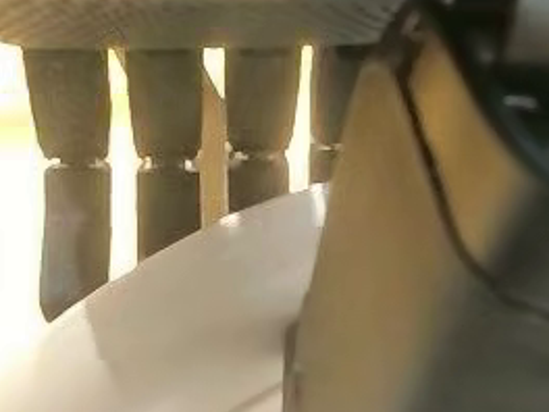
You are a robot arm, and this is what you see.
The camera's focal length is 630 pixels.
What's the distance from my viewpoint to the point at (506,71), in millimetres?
52
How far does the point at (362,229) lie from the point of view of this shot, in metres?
0.066
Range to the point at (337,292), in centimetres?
7.3
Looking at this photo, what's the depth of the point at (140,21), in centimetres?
8.3
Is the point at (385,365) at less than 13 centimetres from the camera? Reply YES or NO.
YES.
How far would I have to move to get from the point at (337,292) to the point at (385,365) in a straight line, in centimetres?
1.2
